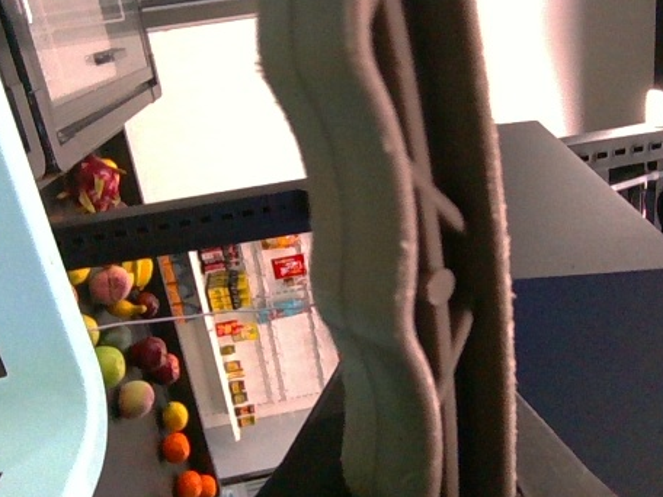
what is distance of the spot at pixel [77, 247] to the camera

68 cm

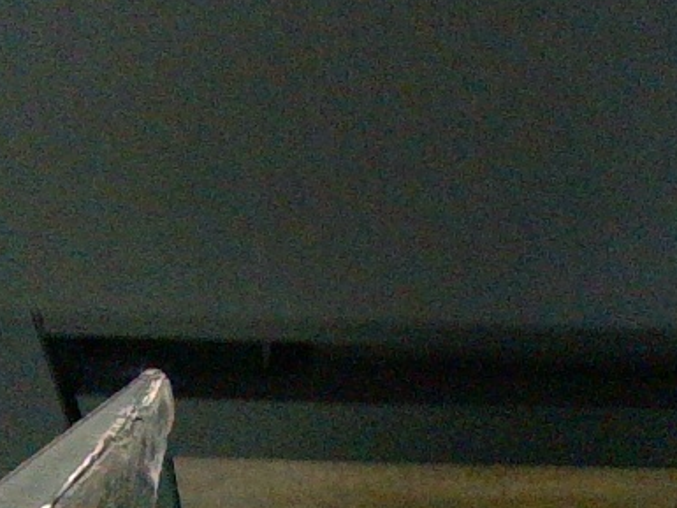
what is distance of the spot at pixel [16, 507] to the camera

7 cm

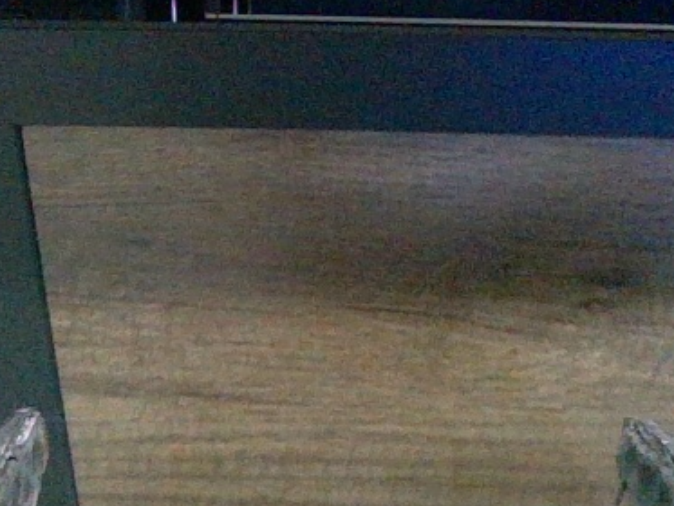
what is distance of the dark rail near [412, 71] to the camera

19 cm

